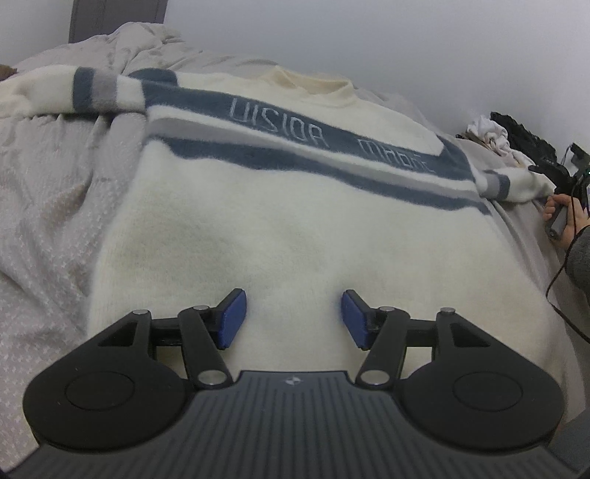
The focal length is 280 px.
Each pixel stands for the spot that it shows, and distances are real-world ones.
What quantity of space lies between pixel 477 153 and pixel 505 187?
0.18 metres

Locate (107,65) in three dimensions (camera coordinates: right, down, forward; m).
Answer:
(-0.361, -0.318, 0.364)

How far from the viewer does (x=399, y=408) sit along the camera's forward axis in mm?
48

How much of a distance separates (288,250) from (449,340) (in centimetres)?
11.8

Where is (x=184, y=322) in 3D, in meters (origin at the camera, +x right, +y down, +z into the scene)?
(-0.039, 0.032, 0.087)

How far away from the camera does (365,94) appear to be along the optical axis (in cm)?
60.8

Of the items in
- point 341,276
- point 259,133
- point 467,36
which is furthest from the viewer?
point 467,36

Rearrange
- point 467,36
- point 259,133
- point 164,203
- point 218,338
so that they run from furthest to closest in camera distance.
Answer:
point 467,36 → point 259,133 → point 164,203 → point 218,338

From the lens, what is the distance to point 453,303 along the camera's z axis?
0.604 ft

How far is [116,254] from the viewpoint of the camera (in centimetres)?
11.8

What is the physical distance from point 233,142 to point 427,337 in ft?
0.74

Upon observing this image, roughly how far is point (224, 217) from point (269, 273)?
0.150 ft

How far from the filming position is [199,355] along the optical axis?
0.07m

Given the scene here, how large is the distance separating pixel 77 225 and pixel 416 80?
4.100ft

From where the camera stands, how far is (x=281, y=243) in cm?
17.6

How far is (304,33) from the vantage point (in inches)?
37.88

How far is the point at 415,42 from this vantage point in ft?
2.88

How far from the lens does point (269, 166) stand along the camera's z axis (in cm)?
23.8

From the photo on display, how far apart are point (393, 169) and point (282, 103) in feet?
0.67

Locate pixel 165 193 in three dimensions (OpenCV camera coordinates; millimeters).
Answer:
(-79, -23, 153)

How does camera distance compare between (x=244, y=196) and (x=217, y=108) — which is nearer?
(x=244, y=196)

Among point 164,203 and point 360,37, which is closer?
point 164,203
